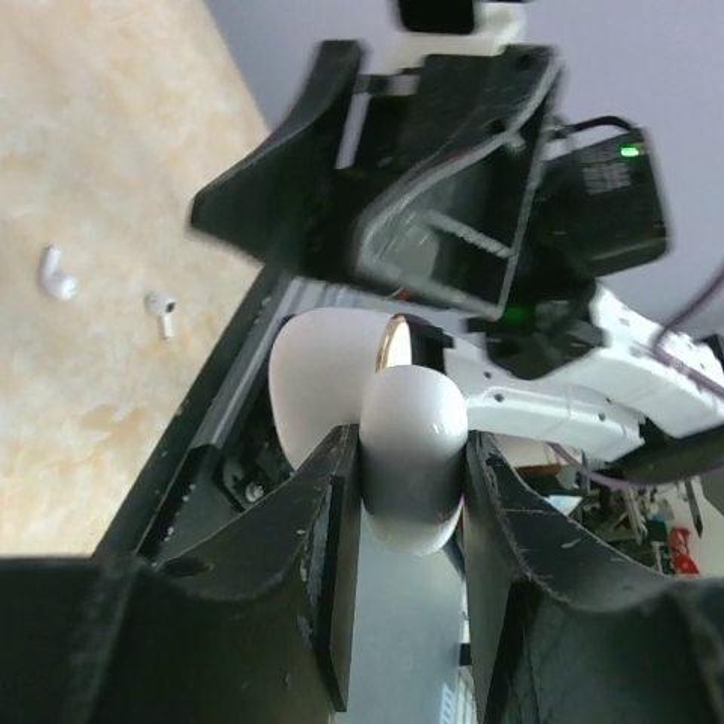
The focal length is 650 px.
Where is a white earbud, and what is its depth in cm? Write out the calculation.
Position in the image: (58, 282)
Opposite edges: (43, 256), (67, 299)
Size in the image = sqrt((67 - 43)**2 + (299 - 256)**2) = 49 px
Actual size ~ 2.7 cm
Distance from the camera = focal length * actual size / size in the image = 650 * 2.7 / 49 = 35.8 cm
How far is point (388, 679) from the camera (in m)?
0.634
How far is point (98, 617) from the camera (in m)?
0.033
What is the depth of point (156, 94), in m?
0.488
